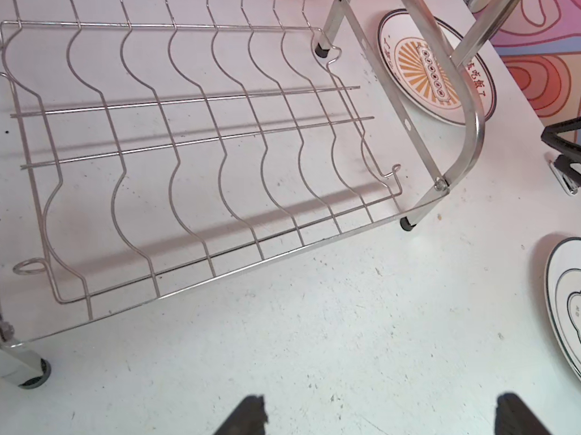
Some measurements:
The photo places pixel (406, 69) at a depth of 501 mm.
Pixel (336, 44) sits 483 mm from the camera.
Pixel (406, 69) lies at a distance from pixel (336, 44) of about 103 mm.
Along the camera's viewing axis, pixel (117, 361) is 287 mm out.
The photo places pixel (89, 215) at a depth of 321 mm.
